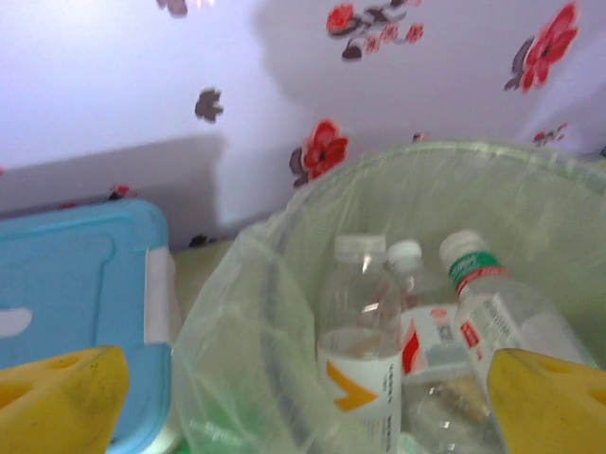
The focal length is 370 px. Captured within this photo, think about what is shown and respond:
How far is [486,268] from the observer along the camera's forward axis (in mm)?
296

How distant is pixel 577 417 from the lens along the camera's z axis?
0.210ft

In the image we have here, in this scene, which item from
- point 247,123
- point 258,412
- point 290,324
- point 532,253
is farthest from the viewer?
point 247,123

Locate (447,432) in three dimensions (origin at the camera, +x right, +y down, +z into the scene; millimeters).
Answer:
(117, 168, 299)

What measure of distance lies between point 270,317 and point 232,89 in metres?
0.31

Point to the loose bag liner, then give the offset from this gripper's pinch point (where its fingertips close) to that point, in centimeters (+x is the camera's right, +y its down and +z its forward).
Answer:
(237, 312), offset (-3.5, 1.4, 9.5)

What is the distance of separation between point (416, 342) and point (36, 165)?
44.1cm

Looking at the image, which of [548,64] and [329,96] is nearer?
[329,96]

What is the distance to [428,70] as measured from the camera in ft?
1.55

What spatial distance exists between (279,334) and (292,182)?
0.38m

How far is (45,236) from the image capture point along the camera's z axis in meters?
0.36

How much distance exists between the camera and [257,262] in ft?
0.69

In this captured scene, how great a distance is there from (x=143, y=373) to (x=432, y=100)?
474 mm

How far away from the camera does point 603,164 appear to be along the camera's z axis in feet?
2.27

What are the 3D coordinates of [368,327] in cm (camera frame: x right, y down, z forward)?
(5.0, 7.7, 28.1)

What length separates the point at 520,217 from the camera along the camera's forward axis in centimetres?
30.9

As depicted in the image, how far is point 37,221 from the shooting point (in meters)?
0.37

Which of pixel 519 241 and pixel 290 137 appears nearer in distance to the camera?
pixel 519 241
